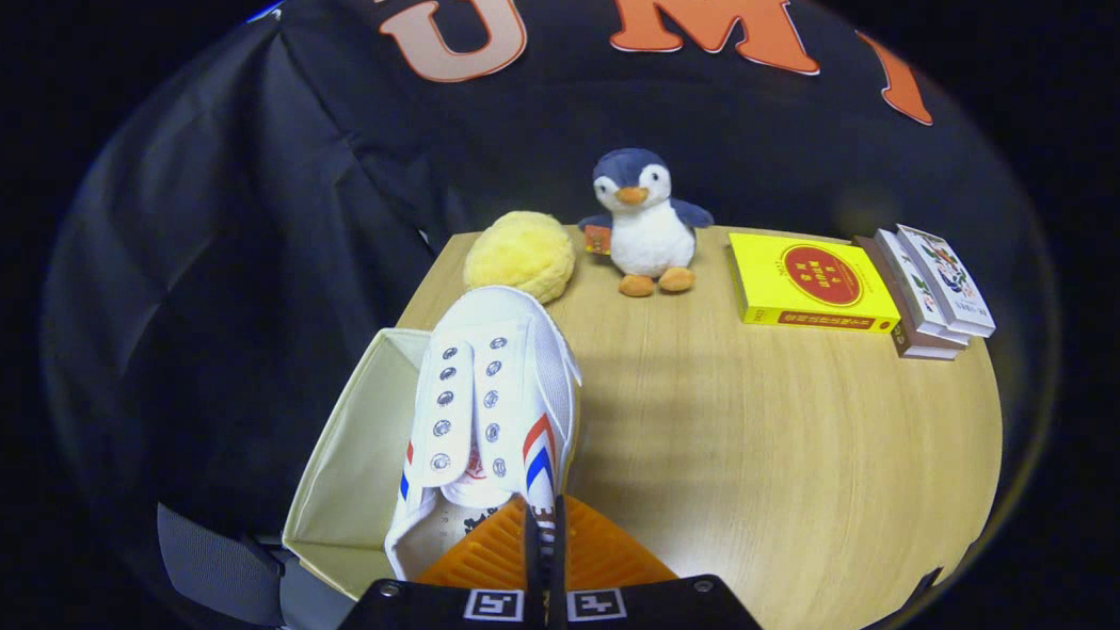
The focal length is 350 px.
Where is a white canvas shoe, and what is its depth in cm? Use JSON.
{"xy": [493, 430], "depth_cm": 14.4}
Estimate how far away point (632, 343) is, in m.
0.435
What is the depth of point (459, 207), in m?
0.857
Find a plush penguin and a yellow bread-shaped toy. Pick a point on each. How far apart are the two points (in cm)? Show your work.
Plush penguin: pixel (654, 220), depth ~ 40.5 cm
Yellow bread-shaped toy: pixel (521, 257), depth ~ 43.3 cm
Gap across the image ~ 18.0 cm
Depth gap = 43.3 - 40.5 = 2.8 cm
Straight-line distance = sqrt(gap across the image**2 + depth gap**2) = sqrt(18.0**2 + 2.8**2) = 18.2 cm
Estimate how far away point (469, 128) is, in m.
0.603
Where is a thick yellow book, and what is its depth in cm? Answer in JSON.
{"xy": [811, 284], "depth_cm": 37.3}
